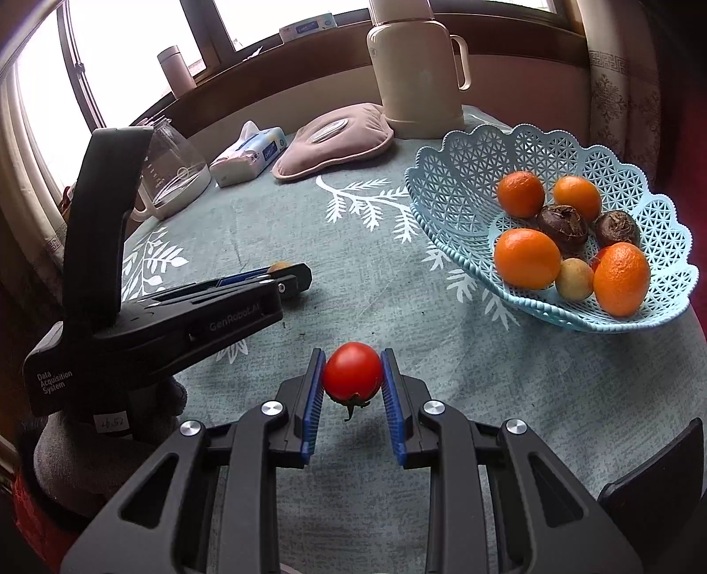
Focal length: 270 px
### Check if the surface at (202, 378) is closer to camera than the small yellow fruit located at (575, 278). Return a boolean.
False

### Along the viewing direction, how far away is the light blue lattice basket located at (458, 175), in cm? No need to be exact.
20 centimeters

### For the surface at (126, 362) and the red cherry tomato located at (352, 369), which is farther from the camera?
The red cherry tomato located at (352, 369)

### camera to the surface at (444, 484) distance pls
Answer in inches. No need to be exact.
2 inches

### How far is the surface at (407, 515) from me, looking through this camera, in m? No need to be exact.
0.09 meters

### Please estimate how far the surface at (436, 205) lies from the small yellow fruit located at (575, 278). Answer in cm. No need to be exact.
10 centimeters

